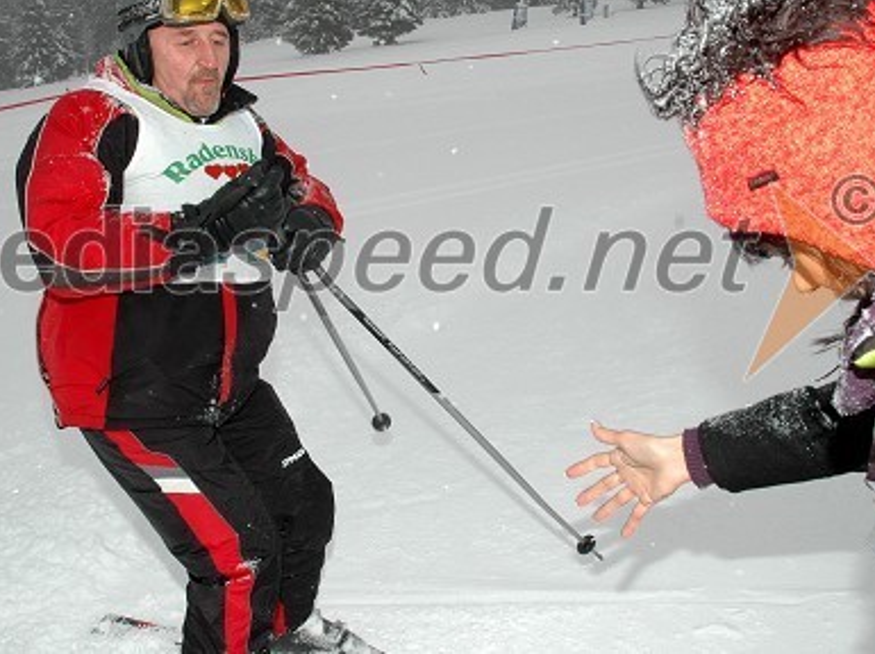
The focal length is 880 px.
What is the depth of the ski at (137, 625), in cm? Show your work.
Edges: (97, 623), (180, 635)
Real size: about 31.8 cm
Apparent size = sqrt((180 - 97)^2 + (635 - 623)^2) = 84 px
Depth = focal length * real size / apparent size = 880 * 31.8 / 84 = 333.1 cm
